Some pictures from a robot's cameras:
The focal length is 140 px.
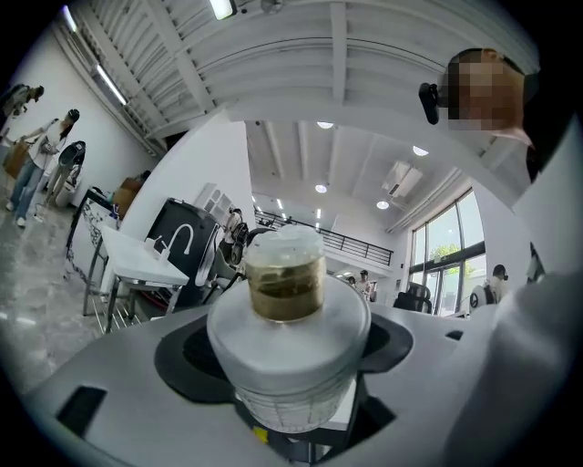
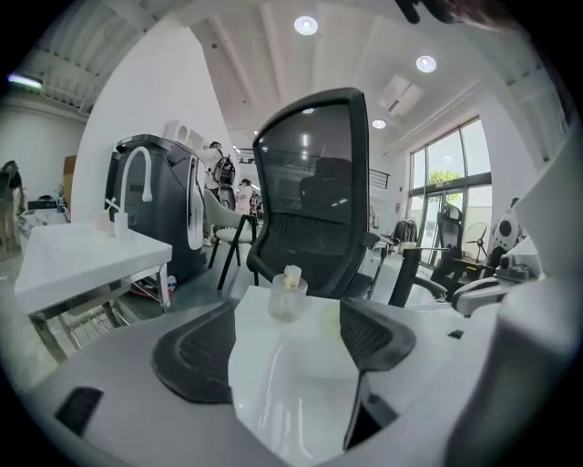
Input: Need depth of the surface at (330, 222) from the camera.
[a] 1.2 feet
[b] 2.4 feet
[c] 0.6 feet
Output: a
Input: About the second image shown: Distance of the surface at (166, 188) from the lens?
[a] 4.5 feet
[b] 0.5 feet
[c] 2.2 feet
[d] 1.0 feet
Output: c
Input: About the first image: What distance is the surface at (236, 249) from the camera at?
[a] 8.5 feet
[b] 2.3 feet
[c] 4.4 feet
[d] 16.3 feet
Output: a
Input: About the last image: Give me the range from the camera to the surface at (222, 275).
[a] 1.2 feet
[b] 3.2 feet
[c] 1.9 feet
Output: b
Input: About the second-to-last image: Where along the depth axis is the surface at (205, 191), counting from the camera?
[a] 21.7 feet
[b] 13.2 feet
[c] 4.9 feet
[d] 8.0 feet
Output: d
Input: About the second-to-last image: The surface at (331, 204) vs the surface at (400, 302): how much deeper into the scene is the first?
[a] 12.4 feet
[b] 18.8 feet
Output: b
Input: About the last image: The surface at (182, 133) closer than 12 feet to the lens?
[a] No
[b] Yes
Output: b
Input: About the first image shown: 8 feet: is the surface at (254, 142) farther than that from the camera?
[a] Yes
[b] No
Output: a
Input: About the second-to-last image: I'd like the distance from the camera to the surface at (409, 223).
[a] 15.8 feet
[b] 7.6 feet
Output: a
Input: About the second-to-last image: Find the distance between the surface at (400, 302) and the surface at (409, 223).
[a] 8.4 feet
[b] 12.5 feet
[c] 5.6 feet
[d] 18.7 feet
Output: d
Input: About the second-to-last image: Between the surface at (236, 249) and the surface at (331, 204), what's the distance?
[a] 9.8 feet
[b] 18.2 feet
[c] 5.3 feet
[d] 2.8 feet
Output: b
